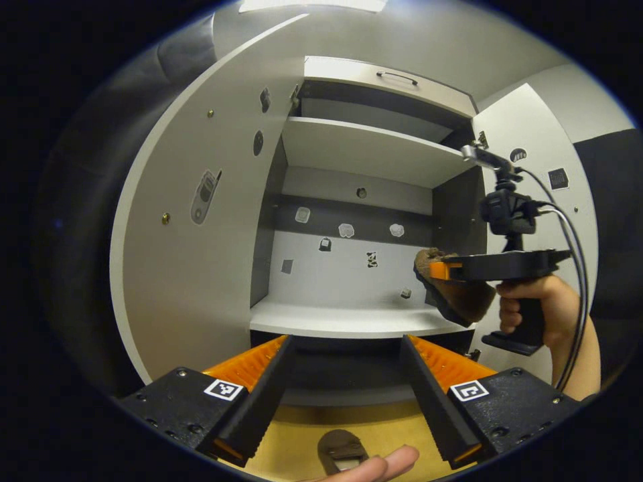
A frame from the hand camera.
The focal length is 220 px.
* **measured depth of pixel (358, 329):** 13.6 inches.
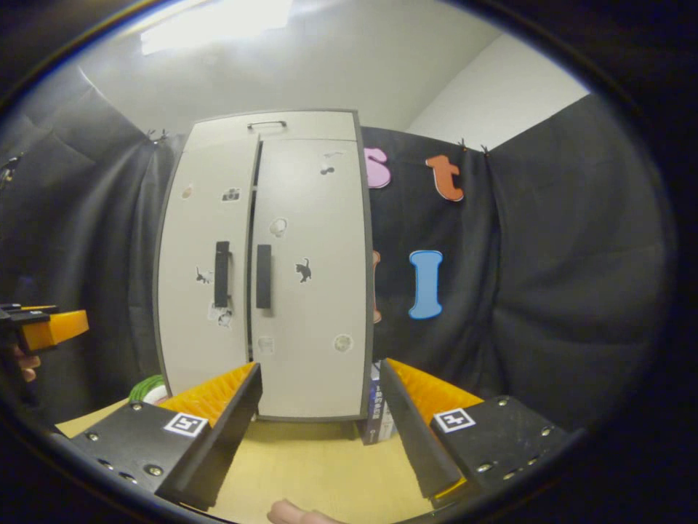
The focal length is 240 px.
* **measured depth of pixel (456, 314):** 36.7 inches.
